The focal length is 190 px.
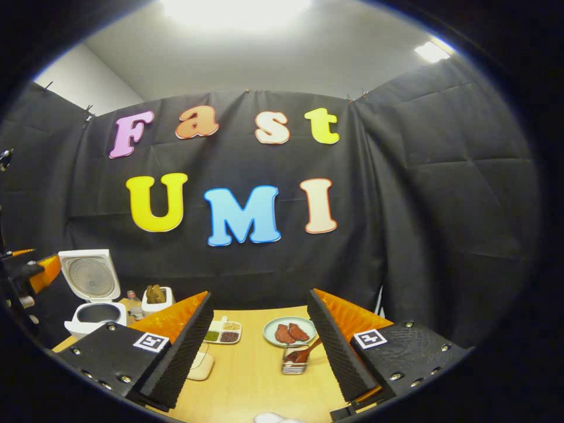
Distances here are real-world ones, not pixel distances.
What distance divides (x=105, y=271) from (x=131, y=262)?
349mm

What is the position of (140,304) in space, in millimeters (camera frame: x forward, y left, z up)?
(462, 504, -387)

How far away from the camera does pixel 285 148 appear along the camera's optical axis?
3.068 ft

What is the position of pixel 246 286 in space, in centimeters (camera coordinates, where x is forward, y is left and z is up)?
(84.6, 16.5, -41.9)

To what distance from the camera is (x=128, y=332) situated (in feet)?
0.166

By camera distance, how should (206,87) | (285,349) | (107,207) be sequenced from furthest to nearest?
1. (206,87)
2. (107,207)
3. (285,349)

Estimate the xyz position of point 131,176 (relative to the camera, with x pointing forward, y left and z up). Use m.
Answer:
(0.728, 0.757, 0.213)

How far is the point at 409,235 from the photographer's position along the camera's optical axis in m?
0.728

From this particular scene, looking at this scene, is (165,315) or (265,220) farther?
(265,220)

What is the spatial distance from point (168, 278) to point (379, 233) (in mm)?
1111

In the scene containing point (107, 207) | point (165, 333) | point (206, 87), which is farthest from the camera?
point (206, 87)

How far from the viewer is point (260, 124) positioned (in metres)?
0.915

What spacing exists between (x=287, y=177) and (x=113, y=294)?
98.1 cm

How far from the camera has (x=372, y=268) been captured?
889 millimetres

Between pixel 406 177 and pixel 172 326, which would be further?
pixel 406 177

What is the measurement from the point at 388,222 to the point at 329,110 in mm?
844

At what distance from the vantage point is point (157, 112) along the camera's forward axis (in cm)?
78.1

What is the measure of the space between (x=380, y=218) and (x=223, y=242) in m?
0.810

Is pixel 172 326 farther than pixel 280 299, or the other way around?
pixel 280 299

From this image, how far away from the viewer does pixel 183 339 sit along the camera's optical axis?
65 mm

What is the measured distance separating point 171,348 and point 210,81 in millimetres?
2836

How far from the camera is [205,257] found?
0.813 meters

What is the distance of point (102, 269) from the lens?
0.395 metres
